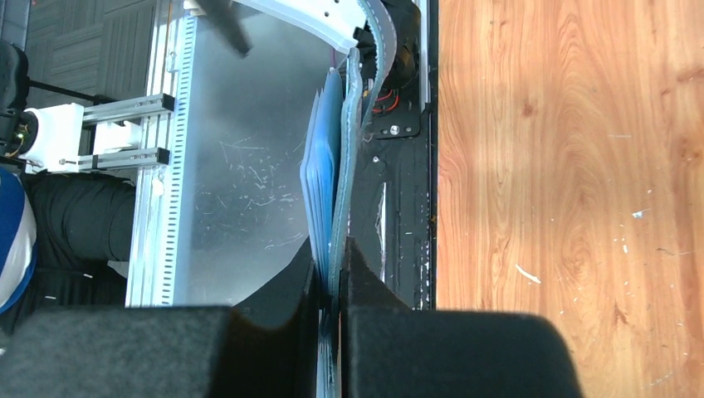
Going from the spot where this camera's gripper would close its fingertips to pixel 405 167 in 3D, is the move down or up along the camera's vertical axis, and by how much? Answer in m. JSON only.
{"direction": "up", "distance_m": 0.061}

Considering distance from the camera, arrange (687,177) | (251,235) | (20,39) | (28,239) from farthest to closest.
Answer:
(20,39) → (28,239) → (251,235) → (687,177)

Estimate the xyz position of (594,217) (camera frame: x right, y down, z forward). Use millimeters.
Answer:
(289, 24, 416)

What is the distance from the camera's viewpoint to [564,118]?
442 mm

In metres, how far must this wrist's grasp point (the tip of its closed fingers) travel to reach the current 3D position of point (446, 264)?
0.359

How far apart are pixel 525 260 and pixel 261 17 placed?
0.601 metres

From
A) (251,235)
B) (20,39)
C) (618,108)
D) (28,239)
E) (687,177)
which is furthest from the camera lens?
(20,39)

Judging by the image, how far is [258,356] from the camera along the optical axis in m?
0.045

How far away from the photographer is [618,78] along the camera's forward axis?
42.5cm

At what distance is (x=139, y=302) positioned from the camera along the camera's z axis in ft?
2.245

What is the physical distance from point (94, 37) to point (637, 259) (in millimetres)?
2951

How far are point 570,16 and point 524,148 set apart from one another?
18.0 cm

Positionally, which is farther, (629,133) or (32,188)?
(32,188)

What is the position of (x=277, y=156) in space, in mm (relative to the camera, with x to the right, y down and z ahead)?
(-119, -68, 599)

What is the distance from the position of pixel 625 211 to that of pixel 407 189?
0.257m

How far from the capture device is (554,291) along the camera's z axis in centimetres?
42.2

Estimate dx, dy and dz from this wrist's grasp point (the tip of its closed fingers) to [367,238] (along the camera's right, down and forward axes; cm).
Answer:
(3.3, 4.1, 37.0)

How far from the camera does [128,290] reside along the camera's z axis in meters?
0.701

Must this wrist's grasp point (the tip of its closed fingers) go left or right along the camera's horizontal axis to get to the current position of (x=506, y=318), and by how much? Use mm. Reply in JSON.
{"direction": "right", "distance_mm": 21}

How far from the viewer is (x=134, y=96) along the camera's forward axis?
2046mm

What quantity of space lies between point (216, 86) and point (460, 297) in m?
0.567

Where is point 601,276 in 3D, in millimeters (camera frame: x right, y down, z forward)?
(290, 91, 406)

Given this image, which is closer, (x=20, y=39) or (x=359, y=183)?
(x=359, y=183)

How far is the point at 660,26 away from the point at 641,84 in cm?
7.2

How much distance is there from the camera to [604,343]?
0.396 meters

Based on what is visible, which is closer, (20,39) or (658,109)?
(658,109)

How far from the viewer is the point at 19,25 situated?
2.617m
